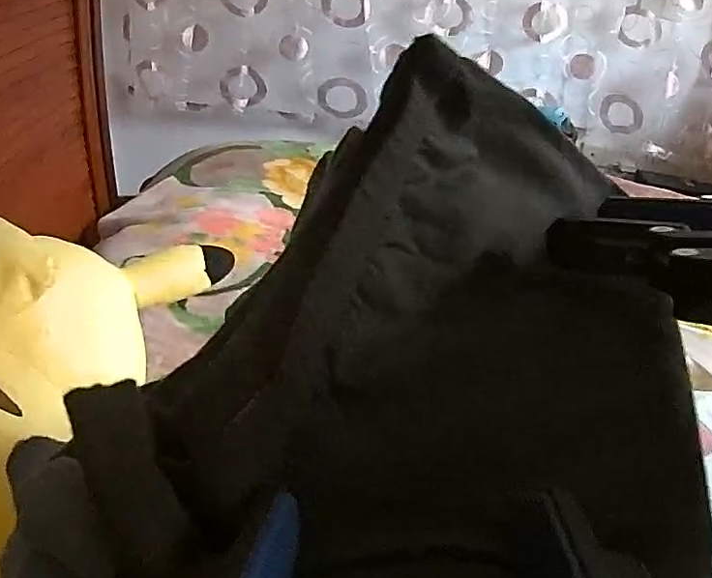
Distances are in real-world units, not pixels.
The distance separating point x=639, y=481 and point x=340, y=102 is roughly 190.3 centimeters.
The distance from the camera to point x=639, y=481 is 12.7 centimeters.
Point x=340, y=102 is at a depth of 190.6 centimeters.
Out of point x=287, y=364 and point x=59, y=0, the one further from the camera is point x=59, y=0.
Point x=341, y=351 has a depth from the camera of 15.4 centimeters.
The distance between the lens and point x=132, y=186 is 209.2 centimeters.
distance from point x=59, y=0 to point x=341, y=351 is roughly 94.2 centimeters
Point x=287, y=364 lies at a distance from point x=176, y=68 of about 196.1 centimeters.
